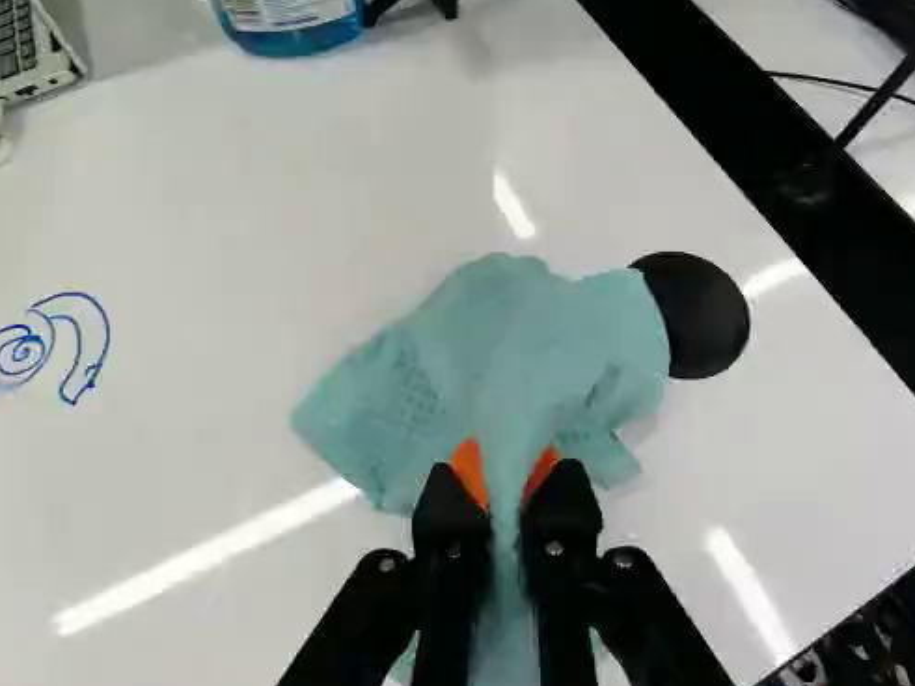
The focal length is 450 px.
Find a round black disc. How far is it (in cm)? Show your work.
Position in the image: (697, 319)
Edges: (678, 252), (720, 372)
Span in pixels = √((720 - 678)² + (372 - 252)²) = 127 px
Real span ≈ 8.5 cm
Depth = focal length × real span / span in pixels = 450 × 8.5 / 127 = 30.1 cm
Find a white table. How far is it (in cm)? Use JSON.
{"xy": [246, 466], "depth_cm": 24.7}
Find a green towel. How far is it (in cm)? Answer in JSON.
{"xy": [491, 345], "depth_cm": 19.0}
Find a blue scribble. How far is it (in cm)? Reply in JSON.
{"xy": [21, 355], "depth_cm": 26.3}
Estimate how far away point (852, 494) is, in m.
0.25
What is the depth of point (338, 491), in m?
0.24
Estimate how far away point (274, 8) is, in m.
0.31
